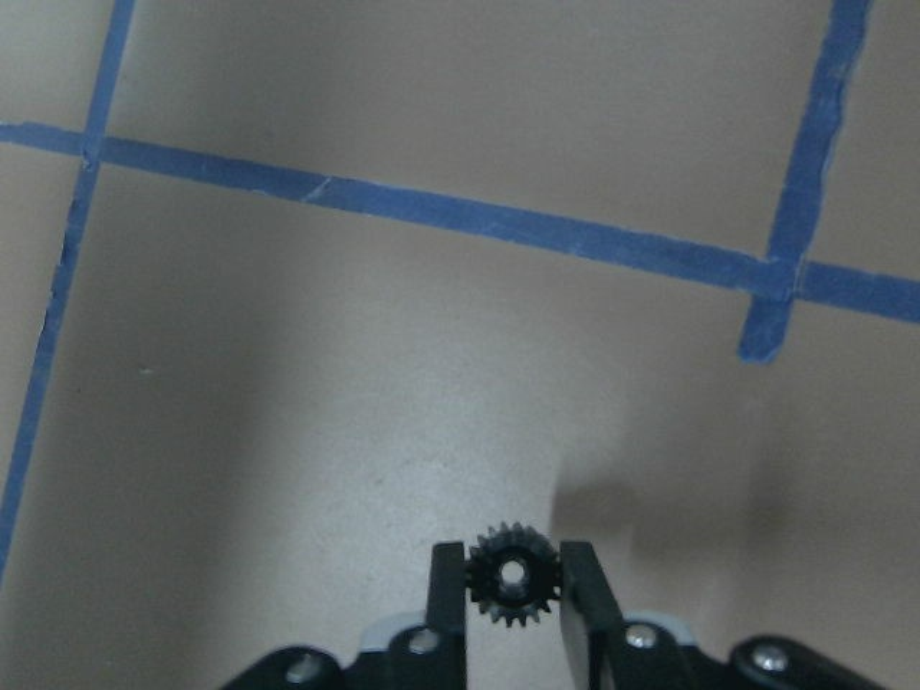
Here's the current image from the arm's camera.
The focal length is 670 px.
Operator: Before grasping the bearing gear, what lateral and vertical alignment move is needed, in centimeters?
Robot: right: 0.0 centimeters; up: 0.3 centimeters
